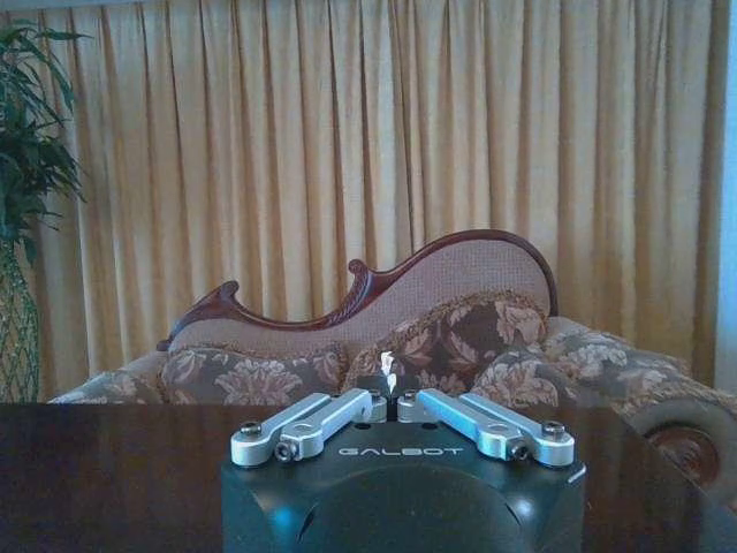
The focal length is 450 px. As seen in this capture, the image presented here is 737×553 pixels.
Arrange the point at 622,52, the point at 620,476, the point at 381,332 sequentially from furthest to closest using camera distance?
the point at 622,52 → the point at 381,332 → the point at 620,476

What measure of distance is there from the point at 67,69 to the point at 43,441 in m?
2.55

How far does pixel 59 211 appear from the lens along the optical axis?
2546mm

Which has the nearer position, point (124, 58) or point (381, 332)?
point (381, 332)

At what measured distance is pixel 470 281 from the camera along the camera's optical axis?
5.884ft

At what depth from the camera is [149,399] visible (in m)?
1.62

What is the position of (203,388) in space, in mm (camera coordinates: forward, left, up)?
(1666, 594, -408)

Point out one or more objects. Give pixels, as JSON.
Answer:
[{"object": "small pale scrap", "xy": [386, 368]}]

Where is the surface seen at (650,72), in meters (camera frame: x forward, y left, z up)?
(2.242, -1.440, 1.040)

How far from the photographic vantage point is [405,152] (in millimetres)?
2363

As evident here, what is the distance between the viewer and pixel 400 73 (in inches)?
91.44

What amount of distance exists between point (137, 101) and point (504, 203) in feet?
6.79

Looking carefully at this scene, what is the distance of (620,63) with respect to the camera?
2237 mm

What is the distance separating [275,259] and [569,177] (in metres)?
1.61

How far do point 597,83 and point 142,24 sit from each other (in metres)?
2.42

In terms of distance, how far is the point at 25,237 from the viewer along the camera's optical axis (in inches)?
80.17

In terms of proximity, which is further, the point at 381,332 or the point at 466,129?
the point at 466,129

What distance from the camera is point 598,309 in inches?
93.76
